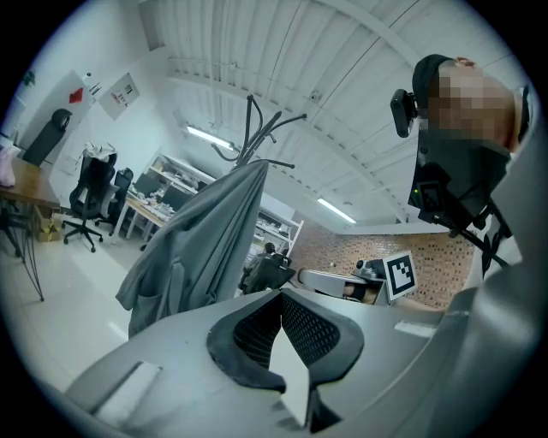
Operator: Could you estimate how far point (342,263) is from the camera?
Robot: ~3.37 m.
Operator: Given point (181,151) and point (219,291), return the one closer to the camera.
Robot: Point (219,291).
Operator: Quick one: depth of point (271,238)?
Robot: ~3.18 m.
